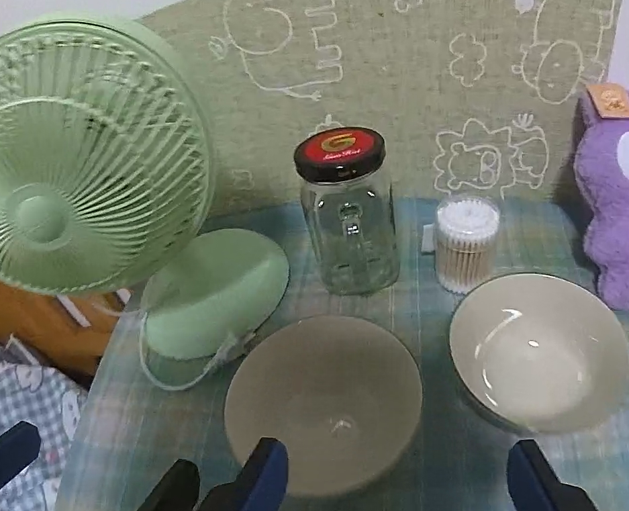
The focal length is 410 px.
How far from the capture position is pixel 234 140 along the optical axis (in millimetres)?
452

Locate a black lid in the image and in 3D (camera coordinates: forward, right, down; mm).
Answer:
(342, 156), at (310, 19, -76)

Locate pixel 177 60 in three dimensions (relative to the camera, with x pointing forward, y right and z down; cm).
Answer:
(20.8, -8.1, -11.2)

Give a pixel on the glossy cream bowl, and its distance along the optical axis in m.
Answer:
(541,351), 0.267 m

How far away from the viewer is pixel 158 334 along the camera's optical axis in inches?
15.54

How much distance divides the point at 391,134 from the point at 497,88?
120mm

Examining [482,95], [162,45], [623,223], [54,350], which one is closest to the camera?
[162,45]

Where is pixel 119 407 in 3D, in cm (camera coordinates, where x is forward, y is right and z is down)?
(35.7, -19.9, 13.6)

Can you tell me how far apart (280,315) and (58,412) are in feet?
2.014

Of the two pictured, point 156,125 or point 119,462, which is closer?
point 156,125

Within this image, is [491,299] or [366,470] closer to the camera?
[366,470]

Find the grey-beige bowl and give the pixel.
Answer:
(324, 405)

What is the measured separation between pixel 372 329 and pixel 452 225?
0.396 ft

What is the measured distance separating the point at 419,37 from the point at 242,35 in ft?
0.551

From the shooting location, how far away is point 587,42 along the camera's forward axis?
0.298 meters

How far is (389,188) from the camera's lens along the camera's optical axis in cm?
32.7

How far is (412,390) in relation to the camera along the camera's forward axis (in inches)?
9.20

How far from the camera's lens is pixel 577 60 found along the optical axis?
0.314 meters

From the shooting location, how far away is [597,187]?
311 millimetres

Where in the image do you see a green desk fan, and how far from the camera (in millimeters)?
(78,183), 207 millimeters

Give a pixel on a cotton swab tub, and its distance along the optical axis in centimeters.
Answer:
(465, 244), 32.4 centimeters

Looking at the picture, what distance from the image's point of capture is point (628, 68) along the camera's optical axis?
29.8cm
